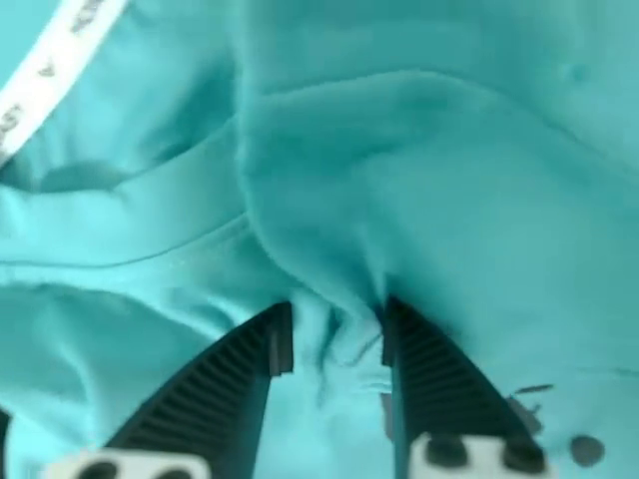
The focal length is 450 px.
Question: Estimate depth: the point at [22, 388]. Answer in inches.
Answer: 4.3 in

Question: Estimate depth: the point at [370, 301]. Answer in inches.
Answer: 4.7 in

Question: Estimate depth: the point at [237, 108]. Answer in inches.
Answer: 4.2 in

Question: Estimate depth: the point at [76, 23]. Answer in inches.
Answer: 3.9 in

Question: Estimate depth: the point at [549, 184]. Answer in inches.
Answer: 4.3 in

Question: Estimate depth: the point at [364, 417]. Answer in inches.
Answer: 5.3 in

